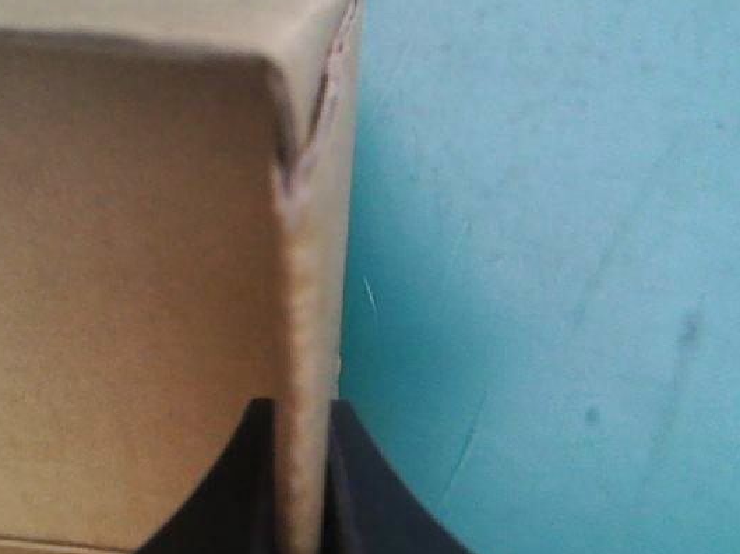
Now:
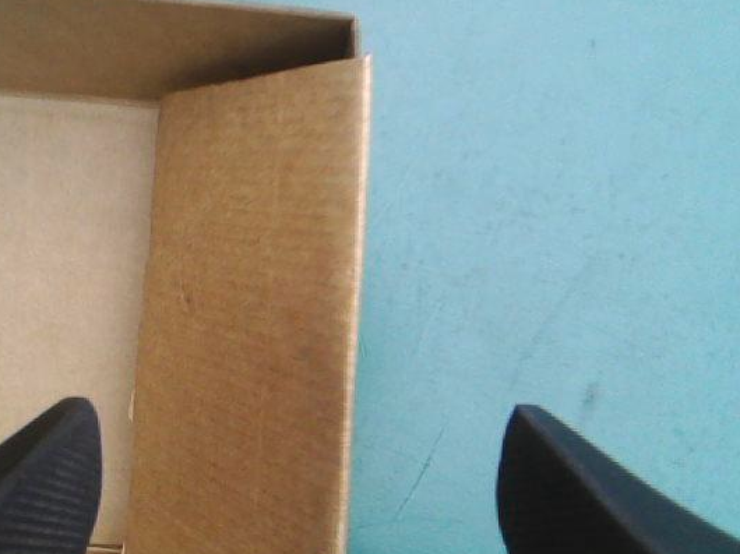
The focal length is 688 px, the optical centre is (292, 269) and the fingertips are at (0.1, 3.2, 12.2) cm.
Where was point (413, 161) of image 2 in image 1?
[413, 33]
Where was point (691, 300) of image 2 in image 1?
out of view
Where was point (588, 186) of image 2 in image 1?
[662, 31]
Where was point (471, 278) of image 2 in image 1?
[506, 184]
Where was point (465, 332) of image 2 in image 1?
[505, 259]
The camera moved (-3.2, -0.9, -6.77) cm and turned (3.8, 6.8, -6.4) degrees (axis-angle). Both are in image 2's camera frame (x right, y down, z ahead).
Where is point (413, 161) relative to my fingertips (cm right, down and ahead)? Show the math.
Same point in image 1: (413, 33)
Lens distortion: small
Without the rotation = (413, 33) rotated by (-3.8, -6.8, 6.4) degrees = (351, 96)
Parallax in y = 96 − 161 = -65 px
Pixels from centre = 96 − 269 = -173 px
Depth = (focal length × move down − pixels from centre × move ahead) / parallax = (688 × (-0.9) − (-173) × (-6.77)) / (-65) = (-619.2 − 1171.21) / (-65) = -1790.41 / (-65) = 27.5 cm
Right of the camera = (x − centre x) × depth / focal length = (413 − 292) × 27.5 / 688 = 4.8 cm
Down from the camera = (y − centre y) × depth / focal length = (161 − 269) × 27.5 / 688 = -4.3 cm
From the fingertips = (right, down, depth) − fingertips = (4.8, -4.3, 27.5) − (0.1, 3.2, 12.2) = (4.7, -7.5, 15.3) cm
Would closing now pinch that exact spot? no
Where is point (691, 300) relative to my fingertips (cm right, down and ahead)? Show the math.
Same point in image 1: out of view, so can't triangulate
Estimated depth ≈ 28.0 cm
Right of the camera ≈ 16.0 cm
Down from the camera ≈ 1.3 cm
From the fingertips = (right, down, depth) − fingertips = (16.0, 1.3, 28.0) − (0.1, 3.2, 12.2) = (15.9, -1.9, 15.8) cm
Would closing now pinch that exact spot? no
